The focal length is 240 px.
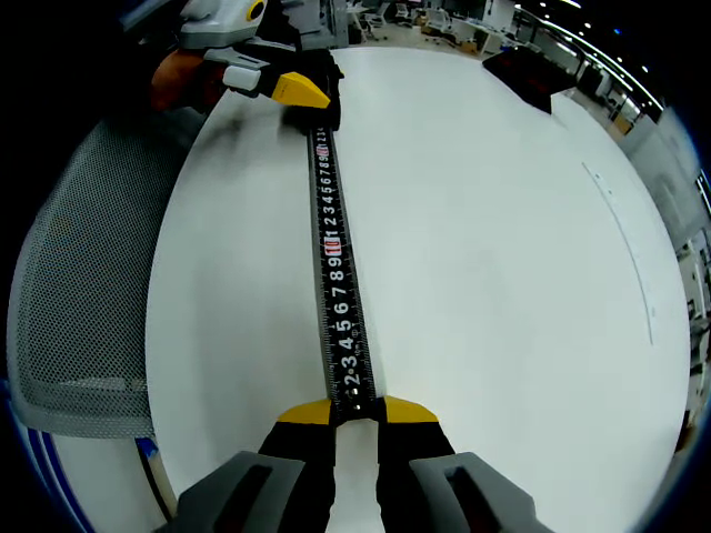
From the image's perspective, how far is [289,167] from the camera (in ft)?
0.61

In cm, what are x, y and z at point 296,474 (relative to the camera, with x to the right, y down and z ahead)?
(-1.7, 5.3, 4.7)

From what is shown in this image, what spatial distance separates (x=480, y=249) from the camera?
0.515ft

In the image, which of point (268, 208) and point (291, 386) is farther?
point (268, 208)

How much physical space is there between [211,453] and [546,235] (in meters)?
0.33

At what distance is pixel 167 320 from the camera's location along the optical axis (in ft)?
0.47

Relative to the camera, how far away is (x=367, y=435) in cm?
11.8

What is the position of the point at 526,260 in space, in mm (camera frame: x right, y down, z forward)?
(136, -18, 154)

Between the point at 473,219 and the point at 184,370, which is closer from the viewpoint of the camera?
the point at 184,370

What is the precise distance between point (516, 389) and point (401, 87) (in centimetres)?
37.1

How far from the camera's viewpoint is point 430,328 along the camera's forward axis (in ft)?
0.46

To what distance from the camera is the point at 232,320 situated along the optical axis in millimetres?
143

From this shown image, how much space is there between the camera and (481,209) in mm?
169

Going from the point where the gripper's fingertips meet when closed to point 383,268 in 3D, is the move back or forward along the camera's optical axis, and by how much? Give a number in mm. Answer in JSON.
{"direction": "forward", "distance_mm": 27}

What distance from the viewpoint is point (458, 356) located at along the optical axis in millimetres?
133

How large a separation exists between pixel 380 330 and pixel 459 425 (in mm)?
82

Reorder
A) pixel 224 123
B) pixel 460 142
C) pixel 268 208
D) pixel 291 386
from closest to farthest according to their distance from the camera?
pixel 291 386 → pixel 268 208 → pixel 460 142 → pixel 224 123

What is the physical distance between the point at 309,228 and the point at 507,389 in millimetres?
180

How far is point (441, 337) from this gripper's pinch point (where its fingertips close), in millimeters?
57

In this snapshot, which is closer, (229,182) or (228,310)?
(228,310)

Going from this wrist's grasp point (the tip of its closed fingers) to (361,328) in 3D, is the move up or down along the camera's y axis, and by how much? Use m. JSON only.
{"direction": "up", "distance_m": 0.038}

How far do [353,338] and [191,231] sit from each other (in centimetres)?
17.1

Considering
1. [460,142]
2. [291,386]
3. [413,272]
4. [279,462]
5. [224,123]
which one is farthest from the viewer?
[224,123]

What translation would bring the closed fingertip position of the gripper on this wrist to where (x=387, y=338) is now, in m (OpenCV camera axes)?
(0.014, -0.028, 0.013)

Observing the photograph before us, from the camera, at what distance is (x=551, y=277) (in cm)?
15.0

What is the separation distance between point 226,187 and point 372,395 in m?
0.21

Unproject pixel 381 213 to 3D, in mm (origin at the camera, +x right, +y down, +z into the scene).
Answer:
(18, -50, 167)
